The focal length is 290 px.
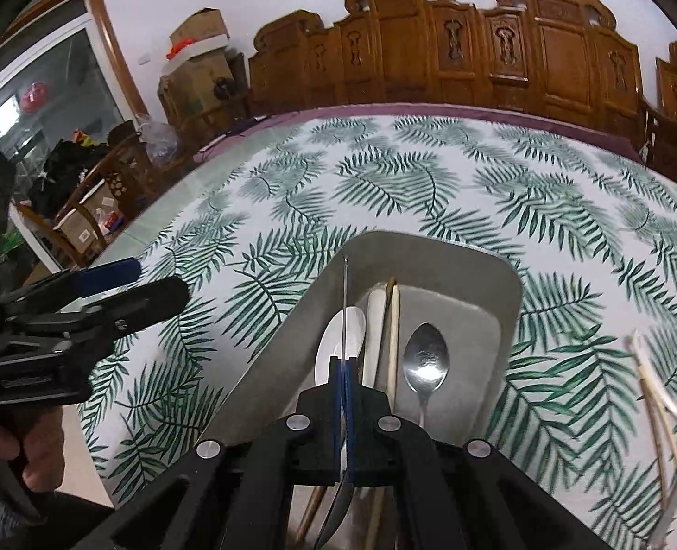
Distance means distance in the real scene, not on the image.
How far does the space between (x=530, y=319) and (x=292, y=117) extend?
59.18 inches

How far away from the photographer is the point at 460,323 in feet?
0.62

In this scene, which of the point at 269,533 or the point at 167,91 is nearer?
the point at 269,533

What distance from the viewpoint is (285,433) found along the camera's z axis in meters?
0.07

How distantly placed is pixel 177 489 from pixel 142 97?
2.34m

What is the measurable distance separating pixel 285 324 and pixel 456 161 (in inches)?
13.43

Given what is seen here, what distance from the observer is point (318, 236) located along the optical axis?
12.14 inches

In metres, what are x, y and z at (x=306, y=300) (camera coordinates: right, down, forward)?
(-0.020, 0.016, 0.175)

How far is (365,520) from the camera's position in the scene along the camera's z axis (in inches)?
4.56

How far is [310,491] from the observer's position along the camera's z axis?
0.13m

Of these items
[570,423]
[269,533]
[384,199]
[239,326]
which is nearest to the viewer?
[269,533]

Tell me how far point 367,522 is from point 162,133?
79.20 inches

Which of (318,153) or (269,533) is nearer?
(269,533)

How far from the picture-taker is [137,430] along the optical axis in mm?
187

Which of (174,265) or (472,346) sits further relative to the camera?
(174,265)

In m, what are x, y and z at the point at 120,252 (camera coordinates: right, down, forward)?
(-0.480, -0.060, 0.494)

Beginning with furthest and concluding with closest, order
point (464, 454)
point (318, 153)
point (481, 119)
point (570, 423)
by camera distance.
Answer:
point (481, 119)
point (318, 153)
point (570, 423)
point (464, 454)

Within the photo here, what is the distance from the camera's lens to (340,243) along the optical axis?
0.29m

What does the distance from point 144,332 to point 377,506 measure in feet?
1.00

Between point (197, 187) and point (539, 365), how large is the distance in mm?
687

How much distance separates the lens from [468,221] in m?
0.27

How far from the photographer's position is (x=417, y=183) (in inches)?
13.38

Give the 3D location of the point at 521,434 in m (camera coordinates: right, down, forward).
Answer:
(0.111, 0.094, 0.125)
